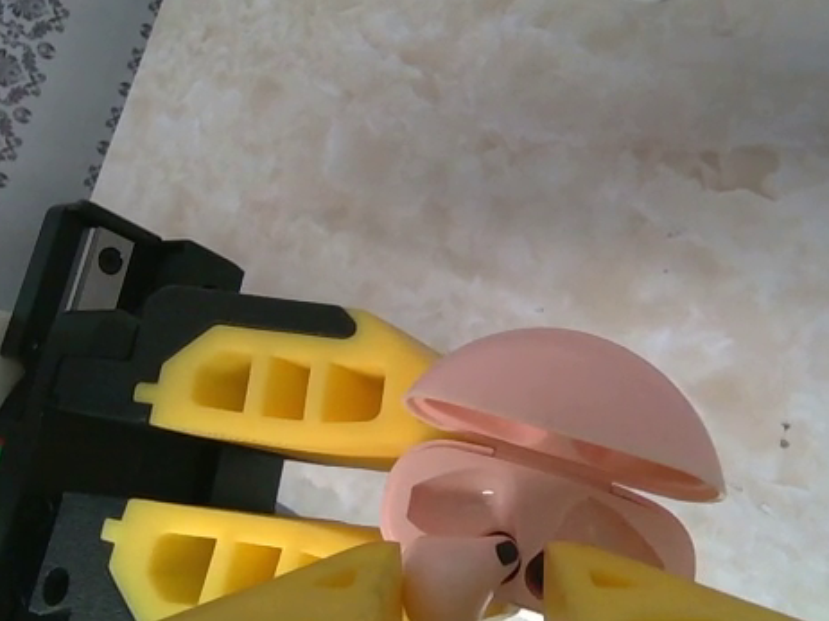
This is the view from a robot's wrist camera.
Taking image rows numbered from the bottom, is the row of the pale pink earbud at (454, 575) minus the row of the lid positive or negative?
negative
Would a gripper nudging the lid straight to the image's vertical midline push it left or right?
left
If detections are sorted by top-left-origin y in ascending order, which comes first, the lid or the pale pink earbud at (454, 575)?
the lid
